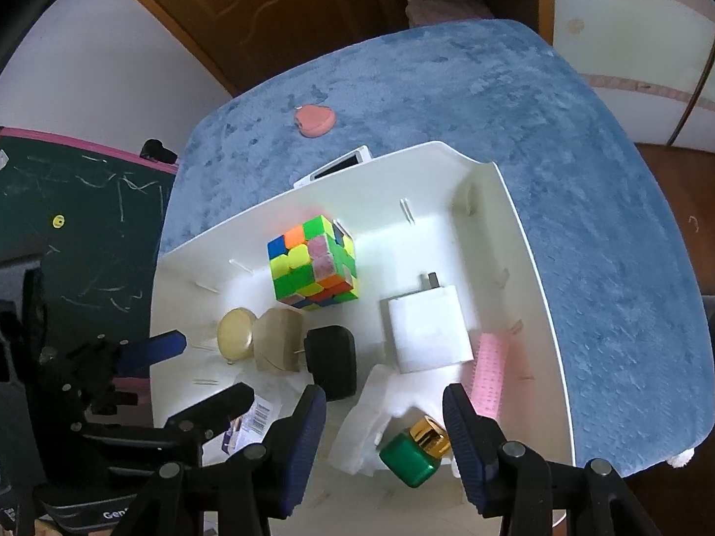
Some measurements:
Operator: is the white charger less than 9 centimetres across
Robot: yes
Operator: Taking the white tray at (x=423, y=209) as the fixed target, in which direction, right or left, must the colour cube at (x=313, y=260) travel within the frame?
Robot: right
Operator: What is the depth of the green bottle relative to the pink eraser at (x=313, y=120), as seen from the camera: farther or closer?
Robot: closer
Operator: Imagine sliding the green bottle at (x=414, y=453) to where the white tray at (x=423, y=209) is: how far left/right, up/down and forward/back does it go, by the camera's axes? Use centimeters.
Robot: right: 1.2 centimetres, up: 18.0 centimetres and forward: 6.0 centimetres
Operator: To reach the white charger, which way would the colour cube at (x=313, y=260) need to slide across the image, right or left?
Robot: right
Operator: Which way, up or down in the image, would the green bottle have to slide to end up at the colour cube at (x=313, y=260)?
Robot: up
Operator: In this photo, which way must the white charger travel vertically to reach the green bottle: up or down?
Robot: down
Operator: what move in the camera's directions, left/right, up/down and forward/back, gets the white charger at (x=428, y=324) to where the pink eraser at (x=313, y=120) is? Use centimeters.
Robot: left: 11.8 centimetres, up: 24.6 centimetres and forward: 10.5 centimetres
